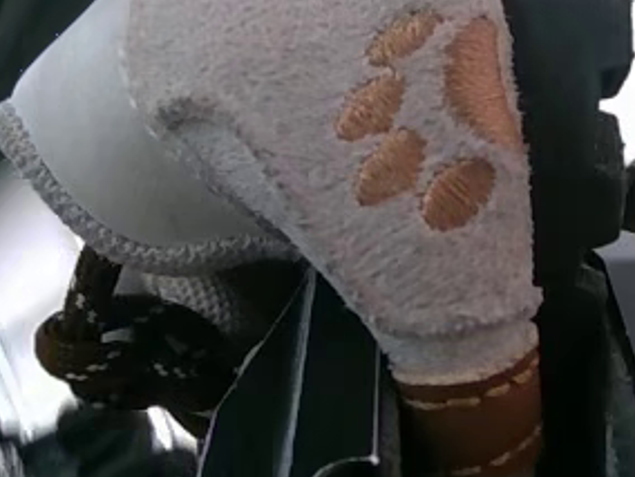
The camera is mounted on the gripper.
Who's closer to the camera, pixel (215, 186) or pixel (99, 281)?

pixel (215, 186)

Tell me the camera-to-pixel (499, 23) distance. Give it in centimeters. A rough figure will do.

6 centimeters

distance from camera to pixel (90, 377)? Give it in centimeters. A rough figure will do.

10 centimeters

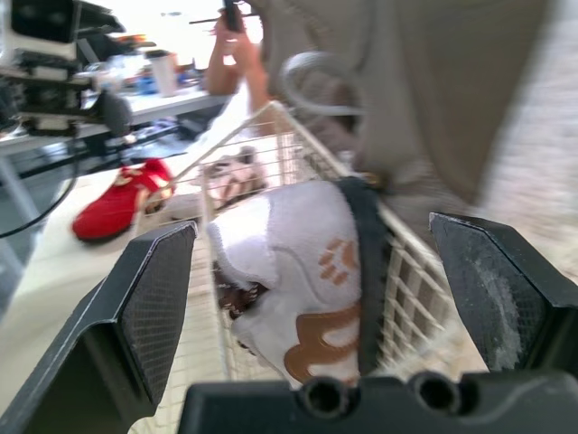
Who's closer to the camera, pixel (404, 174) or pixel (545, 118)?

pixel (545, 118)

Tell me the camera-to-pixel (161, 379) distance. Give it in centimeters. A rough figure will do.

7 centimeters

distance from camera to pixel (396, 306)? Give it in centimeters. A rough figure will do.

19 centimeters

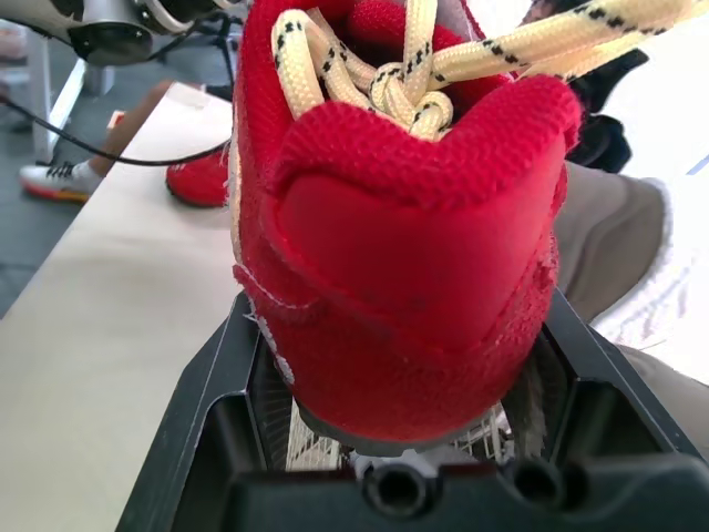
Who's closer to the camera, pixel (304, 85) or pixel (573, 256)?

pixel (304, 85)

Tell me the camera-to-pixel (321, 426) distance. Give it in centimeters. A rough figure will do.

8 centimeters

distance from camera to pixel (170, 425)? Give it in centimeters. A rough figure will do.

6 centimeters

